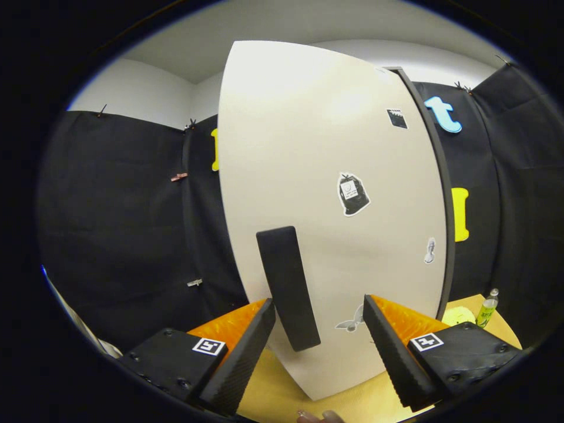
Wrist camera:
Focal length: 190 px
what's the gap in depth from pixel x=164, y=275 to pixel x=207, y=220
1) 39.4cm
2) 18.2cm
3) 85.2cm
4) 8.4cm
2
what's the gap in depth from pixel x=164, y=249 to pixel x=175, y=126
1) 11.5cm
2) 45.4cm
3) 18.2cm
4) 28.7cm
3
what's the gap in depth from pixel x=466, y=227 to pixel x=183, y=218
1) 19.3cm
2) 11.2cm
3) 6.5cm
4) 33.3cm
4
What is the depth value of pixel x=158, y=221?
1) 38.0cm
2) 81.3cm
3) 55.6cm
2
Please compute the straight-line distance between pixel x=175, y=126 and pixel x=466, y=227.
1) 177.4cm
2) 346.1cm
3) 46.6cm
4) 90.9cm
1
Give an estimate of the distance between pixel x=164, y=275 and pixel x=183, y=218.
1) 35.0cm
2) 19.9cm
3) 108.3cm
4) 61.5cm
1
